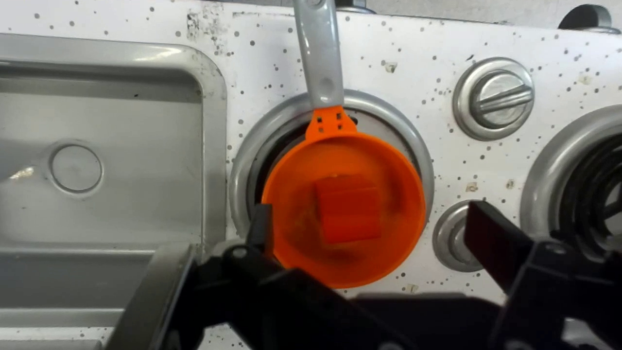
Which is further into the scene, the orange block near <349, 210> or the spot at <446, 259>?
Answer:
The spot at <446, 259>
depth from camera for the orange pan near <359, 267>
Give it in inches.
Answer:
Approximately 8.1 inches
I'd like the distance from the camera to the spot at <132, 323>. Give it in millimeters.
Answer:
Approximately 84 millimeters
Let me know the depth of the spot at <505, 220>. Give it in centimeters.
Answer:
Approximately 13.9 centimeters
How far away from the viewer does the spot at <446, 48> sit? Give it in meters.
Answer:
Approximately 0.228 meters
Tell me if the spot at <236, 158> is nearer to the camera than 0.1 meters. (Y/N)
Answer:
N
